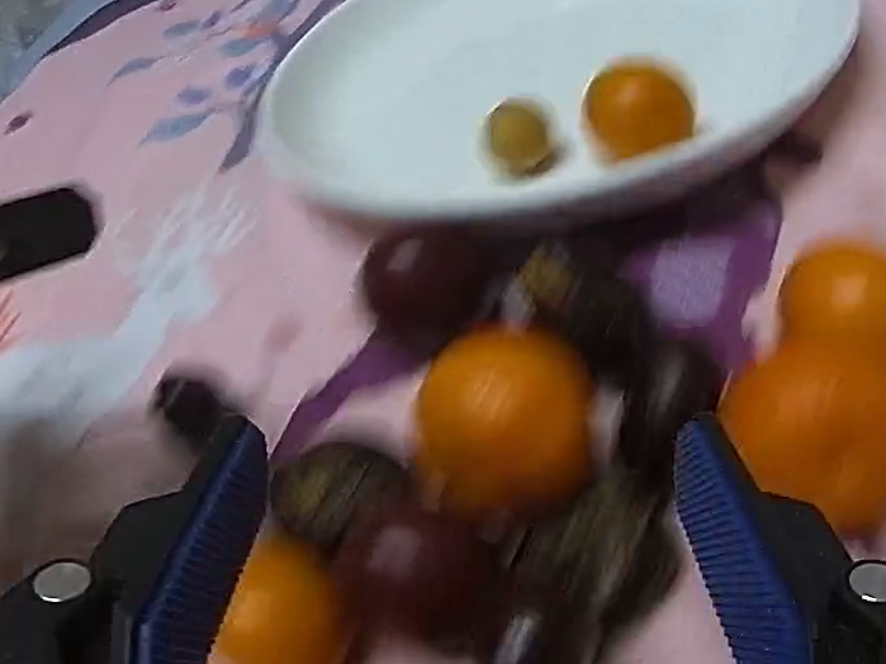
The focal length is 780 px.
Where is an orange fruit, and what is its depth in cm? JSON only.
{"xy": [501, 416], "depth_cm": 16.1}
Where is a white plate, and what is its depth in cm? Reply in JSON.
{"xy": [380, 102], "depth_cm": 36.0}
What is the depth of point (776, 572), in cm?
7.6
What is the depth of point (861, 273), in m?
0.169
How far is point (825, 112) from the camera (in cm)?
26.5
